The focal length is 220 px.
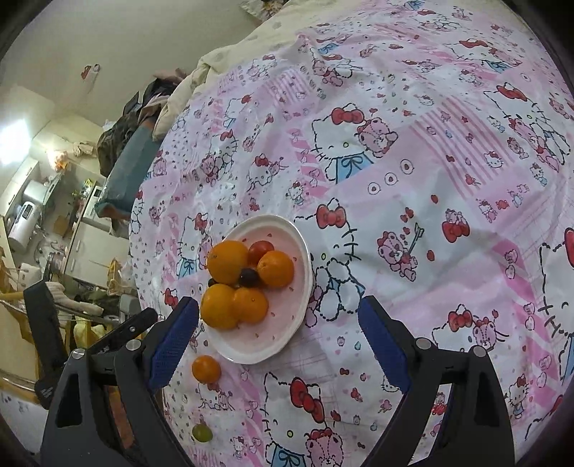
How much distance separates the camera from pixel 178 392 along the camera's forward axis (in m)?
0.287

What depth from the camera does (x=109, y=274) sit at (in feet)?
5.579

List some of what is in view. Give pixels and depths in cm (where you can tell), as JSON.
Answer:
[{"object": "green grape", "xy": [201, 432]}, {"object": "white plate", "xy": [283, 334], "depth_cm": 22.3}, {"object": "loose tangerine", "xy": [206, 369], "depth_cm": 25.8}]

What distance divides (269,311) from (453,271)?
0.211m

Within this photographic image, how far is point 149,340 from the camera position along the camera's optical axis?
0.072 metres

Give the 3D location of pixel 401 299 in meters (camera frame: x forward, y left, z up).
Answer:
(0.175, -0.113, -0.055)

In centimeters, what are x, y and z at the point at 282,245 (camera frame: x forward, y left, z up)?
(28.4, -0.5, -0.8)

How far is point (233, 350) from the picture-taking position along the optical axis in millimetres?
252

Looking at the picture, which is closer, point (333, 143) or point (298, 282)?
point (298, 282)

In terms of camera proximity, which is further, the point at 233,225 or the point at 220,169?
the point at 220,169

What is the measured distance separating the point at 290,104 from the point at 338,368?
40.9 cm

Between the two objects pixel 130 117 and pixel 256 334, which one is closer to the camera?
pixel 256 334

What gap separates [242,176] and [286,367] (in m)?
0.303

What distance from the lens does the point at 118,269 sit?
69.06 inches

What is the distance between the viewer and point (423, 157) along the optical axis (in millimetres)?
178

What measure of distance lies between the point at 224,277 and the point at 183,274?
0.138m

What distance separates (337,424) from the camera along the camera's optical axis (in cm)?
15.2

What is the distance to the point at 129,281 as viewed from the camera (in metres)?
1.666
